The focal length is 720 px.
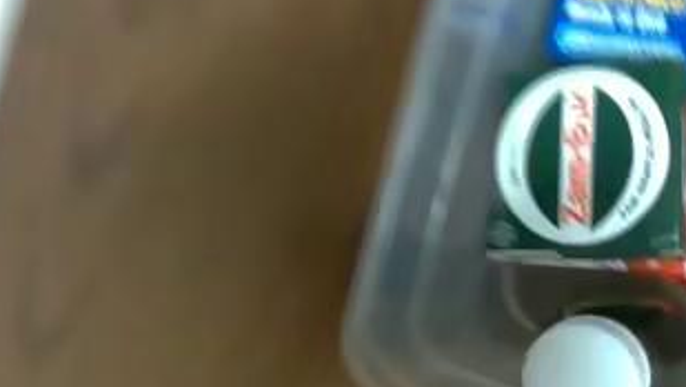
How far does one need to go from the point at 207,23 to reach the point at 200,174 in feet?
0.270

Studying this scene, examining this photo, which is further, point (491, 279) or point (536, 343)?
point (491, 279)

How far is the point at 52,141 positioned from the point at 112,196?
2.44 inches

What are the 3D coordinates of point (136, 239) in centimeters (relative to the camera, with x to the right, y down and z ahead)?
(-11.3, 2.6, 41.2)

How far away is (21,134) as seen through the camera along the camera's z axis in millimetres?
468

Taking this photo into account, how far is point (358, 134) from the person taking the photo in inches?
13.70

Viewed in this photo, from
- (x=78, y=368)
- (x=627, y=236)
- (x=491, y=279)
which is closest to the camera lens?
(x=627, y=236)

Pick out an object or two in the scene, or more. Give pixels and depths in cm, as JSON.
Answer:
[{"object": "dark green box", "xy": [596, 156], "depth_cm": 22.0}, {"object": "white-capped bottle", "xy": [587, 376], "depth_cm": 17.1}]

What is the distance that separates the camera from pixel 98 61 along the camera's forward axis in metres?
0.442

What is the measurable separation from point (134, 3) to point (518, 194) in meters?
0.288

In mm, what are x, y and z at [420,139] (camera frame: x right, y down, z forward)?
(24, -17, 223)

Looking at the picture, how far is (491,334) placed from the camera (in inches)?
10.94

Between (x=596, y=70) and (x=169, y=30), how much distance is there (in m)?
0.266

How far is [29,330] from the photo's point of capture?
446mm

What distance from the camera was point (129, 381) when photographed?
40.3 cm

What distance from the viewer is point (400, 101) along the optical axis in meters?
0.338

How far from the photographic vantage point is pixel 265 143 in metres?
0.375

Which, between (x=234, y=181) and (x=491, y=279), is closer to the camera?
(x=491, y=279)
